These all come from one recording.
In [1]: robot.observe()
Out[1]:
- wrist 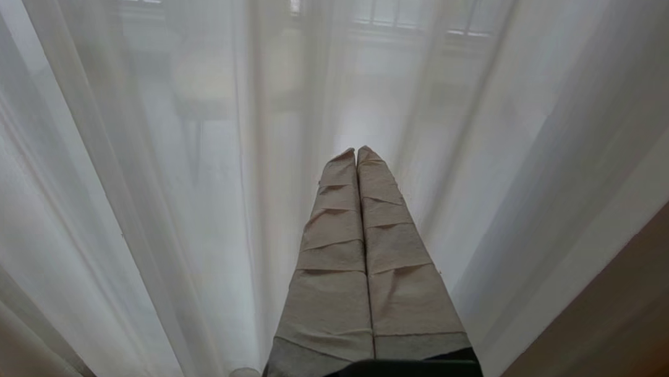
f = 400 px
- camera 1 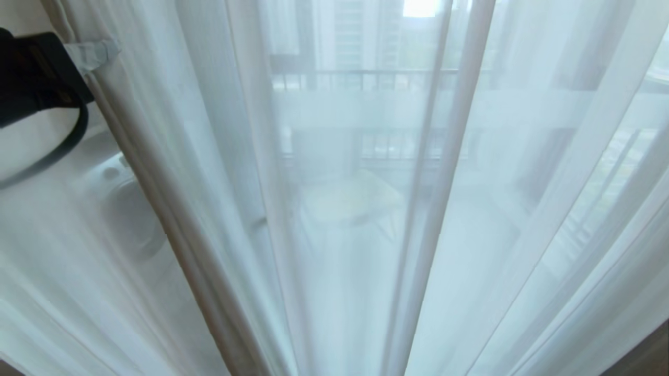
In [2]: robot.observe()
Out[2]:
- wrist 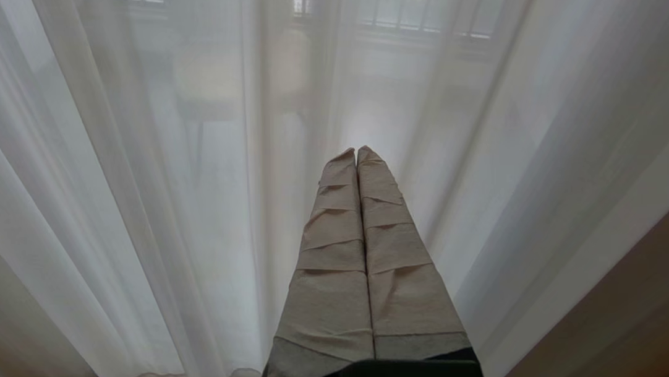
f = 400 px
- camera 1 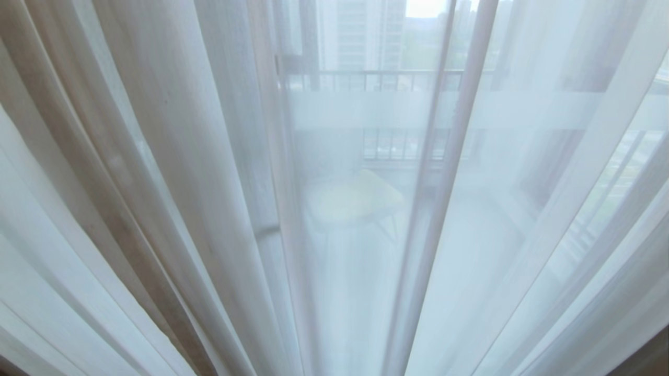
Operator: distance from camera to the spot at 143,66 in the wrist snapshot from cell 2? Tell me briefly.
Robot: I'd say 479 millimeters.
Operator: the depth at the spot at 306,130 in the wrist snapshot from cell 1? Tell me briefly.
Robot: The spot at 306,130 in the wrist snapshot from cell 1 sits about 588 millimeters away.
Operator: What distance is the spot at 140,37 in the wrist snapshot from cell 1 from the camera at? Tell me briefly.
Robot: The depth is 490 millimeters.
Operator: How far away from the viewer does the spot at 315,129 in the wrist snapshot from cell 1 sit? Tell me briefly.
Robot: The camera is 589 millimeters from the spot at 315,129 in the wrist snapshot from cell 1.
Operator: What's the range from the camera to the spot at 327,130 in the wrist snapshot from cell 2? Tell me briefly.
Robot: I'd say 529 millimeters.
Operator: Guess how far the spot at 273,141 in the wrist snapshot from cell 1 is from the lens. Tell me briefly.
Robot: 600 millimeters.
